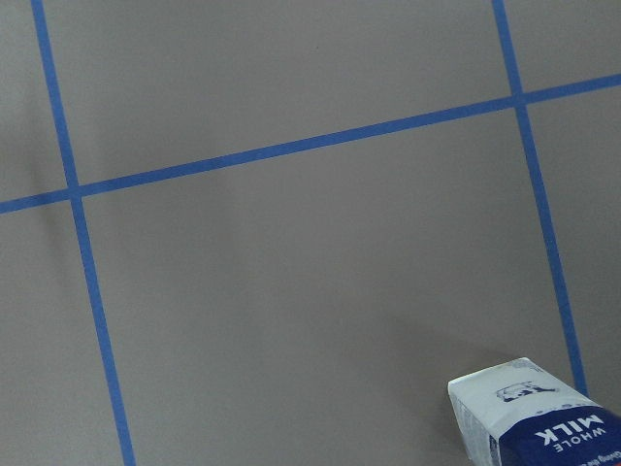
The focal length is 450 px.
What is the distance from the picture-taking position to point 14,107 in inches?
15.84

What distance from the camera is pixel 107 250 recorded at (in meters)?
0.40

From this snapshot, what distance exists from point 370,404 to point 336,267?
0.12 meters

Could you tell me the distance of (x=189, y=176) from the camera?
0.40m

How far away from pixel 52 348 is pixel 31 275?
67 mm

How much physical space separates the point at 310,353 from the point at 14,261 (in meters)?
0.28

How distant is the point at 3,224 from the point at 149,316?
15.5 centimetres

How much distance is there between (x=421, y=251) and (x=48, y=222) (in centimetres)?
33.2

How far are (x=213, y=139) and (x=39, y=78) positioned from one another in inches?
6.57

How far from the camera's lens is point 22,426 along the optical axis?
1.308 feet

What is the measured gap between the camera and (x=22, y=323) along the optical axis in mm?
400

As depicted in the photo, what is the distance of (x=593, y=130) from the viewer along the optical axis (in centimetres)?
39.8

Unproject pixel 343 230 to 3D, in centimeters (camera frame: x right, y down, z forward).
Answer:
(2.9, -0.4, 39.9)

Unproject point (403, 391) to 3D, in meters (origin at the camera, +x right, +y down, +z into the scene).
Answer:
(0.081, 0.137, 0.396)

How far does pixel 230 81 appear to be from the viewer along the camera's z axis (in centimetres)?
40.1

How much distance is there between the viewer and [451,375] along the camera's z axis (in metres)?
0.40

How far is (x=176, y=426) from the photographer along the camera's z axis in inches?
15.66

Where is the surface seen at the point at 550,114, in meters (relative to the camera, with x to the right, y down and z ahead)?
(0.212, -0.107, 0.398)
